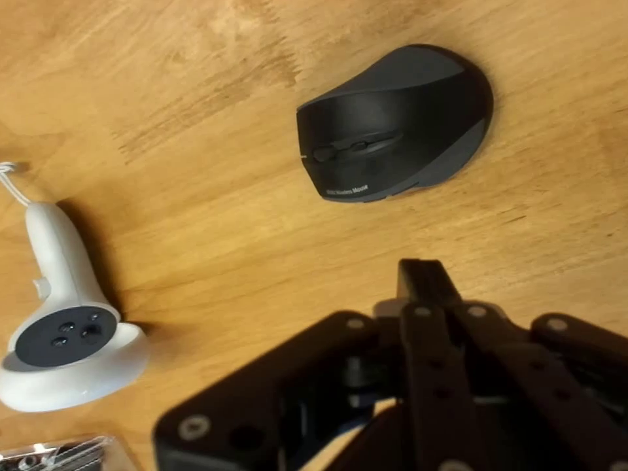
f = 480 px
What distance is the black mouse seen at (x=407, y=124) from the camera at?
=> approximately 23.0 centimeters
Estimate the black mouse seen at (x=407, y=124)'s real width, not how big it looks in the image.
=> approximately 6.8 centimeters
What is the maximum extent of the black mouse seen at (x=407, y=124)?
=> approximately 10.3 centimeters
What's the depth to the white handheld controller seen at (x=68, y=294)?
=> approximately 32.6 centimeters
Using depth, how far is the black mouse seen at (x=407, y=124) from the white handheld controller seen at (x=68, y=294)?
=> approximately 25.3 centimeters
